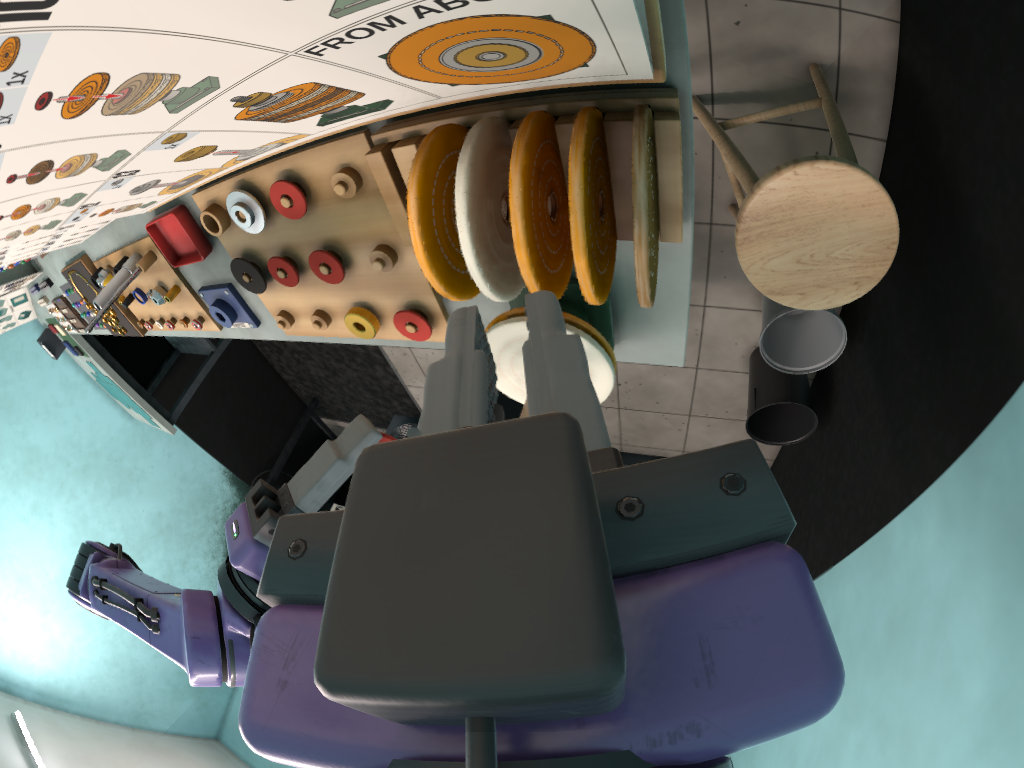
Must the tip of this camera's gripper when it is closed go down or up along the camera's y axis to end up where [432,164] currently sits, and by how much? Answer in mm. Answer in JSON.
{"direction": "up", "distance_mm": 86}

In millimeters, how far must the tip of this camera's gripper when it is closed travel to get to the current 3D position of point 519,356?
150

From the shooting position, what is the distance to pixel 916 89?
0.48 meters

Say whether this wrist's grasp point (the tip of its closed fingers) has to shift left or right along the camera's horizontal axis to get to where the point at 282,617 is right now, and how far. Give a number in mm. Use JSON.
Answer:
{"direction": "left", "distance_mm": 39}

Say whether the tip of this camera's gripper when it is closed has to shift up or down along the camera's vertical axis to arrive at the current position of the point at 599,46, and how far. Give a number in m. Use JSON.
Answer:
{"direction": "up", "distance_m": 0.087}

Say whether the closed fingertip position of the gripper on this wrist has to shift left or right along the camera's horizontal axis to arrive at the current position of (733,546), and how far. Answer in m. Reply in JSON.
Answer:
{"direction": "right", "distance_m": 0.034}

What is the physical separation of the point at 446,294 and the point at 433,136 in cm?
8.1

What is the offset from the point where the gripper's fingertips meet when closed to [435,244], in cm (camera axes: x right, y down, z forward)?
(-3.6, -4.9, 4.8)

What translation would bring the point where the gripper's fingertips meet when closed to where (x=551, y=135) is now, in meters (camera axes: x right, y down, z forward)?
(0.021, -0.107, 0.042)

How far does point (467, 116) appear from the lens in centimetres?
21.7

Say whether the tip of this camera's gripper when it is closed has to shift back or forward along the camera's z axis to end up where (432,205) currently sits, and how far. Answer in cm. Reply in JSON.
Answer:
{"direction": "forward", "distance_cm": 4.2}

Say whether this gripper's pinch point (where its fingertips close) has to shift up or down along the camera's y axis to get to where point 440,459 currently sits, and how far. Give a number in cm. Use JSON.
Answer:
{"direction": "down", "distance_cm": 2.8}

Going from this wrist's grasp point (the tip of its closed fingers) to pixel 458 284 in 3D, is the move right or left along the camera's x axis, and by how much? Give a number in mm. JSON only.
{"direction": "left", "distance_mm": 28}

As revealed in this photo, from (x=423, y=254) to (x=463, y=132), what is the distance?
8.0 cm

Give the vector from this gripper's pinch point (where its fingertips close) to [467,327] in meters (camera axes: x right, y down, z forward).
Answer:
(-0.013, 0.001, -0.019)

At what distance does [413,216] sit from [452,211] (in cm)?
3.5

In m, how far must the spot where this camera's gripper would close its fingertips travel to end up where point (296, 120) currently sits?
0.14

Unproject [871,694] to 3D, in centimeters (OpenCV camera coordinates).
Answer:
(71.5, 61.7, 51.7)

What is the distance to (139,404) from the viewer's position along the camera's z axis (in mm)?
1308

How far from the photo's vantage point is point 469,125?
0.726 feet
